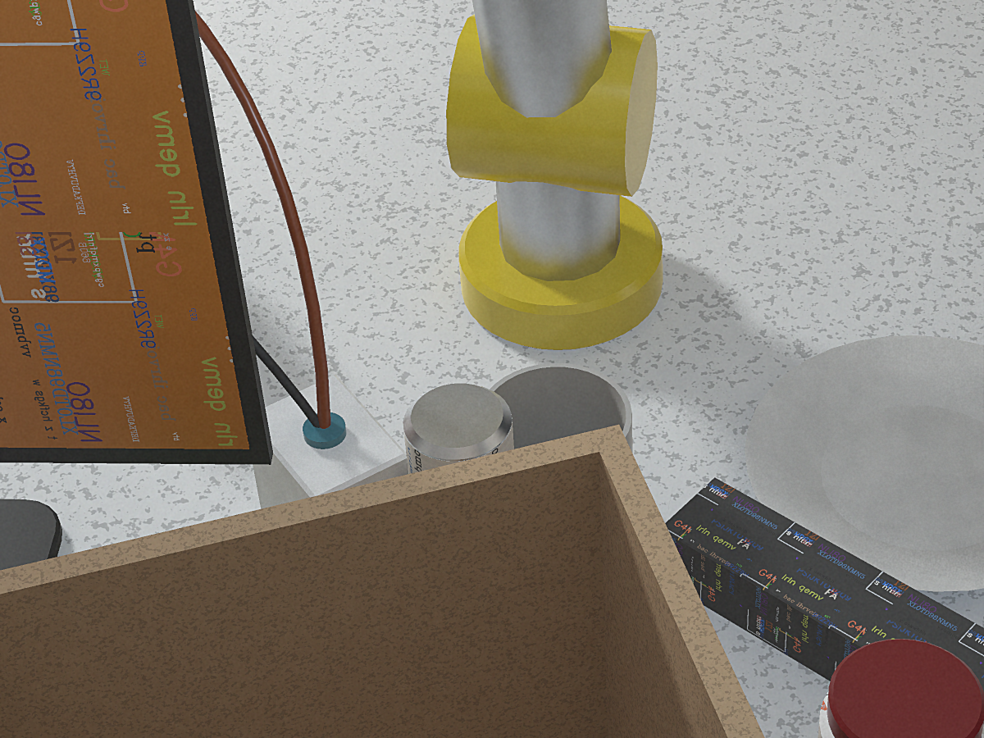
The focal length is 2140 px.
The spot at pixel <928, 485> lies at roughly 1163 millimetres from the camera.
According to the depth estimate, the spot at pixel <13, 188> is 919 millimetres from the camera.
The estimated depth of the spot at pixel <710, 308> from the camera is 1284 millimetres.
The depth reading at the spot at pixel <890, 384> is 1214 millimetres.
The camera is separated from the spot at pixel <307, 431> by 1077 millimetres.
